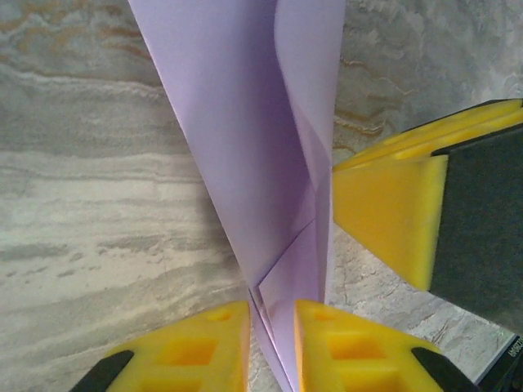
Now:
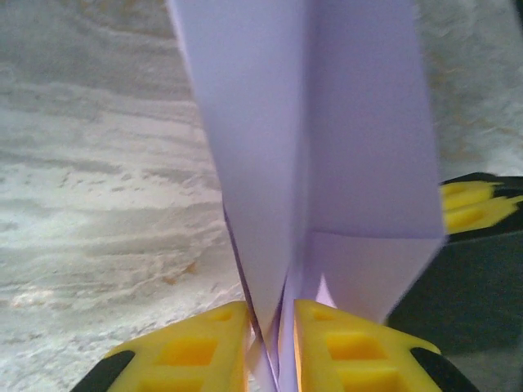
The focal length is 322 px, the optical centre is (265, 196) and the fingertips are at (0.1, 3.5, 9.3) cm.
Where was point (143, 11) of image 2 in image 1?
[80, 50]
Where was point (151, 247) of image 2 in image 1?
[117, 334]
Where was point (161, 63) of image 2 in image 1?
[109, 111]
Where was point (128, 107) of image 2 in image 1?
[70, 171]
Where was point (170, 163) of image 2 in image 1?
[132, 230]
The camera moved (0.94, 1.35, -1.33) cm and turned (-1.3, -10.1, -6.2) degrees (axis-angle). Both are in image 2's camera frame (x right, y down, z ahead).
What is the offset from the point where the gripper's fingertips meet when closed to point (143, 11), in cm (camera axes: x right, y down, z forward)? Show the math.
Match in image 1: (80, 50)
Lens distortion: small
With the camera's turn undone = (80, 50) rotated by (1.3, 10.1, 6.2) degrees = (163, 37)
Parallax in y = 37 - 11 = 26 px
Pixels from centre = 37 - 196 = -159 px
Depth = (focal length * move down - pixels from centre * move ahead) / parallax = (322 * 1.35 - (-159) * (-1.33)) / 26 = (434.7 - 211.47) / 26 = 223.23 / 26 = 8.6 cm
Right of the camera = (x - centre x) * depth / focal length = (143 - 265) * 8.6 / 322 = -3.3 cm
Down from the camera = (y - centre y) * depth / focal length = (11 - 196) * 8.6 / 322 = -4.9 cm
Offset = (right, down, depth) - fingertips = (-3.3, -4.9, 8.6) - (0.1, 3.5, 9.3) = (-3.4, -8.4, -0.7) cm
Between the fingers? no
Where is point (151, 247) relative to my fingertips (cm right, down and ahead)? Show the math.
Match in image 1: (117, 334)
Lens distortion: small
With the camera's turn undone = (117, 334) rotated by (1.3, 10.1, 6.2) degrees = (170, 304)
Parallax in y = 304 - 247 = 57 px
Pixels from centre = 304 - 196 = 108 px
Depth = (focal length * move down - pixels from centre * move ahead) / parallax = (322 * 1.35 - 108 * (-1.33)) / 57 = (434.7 - (-143.64)) / 57 = 578.34 / 57 = 10.1 cm
Right of the camera = (x - centre x) * depth / focal length = (151 - 265) * 10.1 / 322 = -3.6 cm
Down from the camera = (y - centre y) * depth / focal length = (247 - 196) * 10.1 / 322 = 1.6 cm
Offset = (right, down, depth) - fingertips = (-3.6, 1.6, 10.1) - (0.1, 3.5, 9.3) = (-3.7, -1.9, 0.8) cm
Between the fingers? no
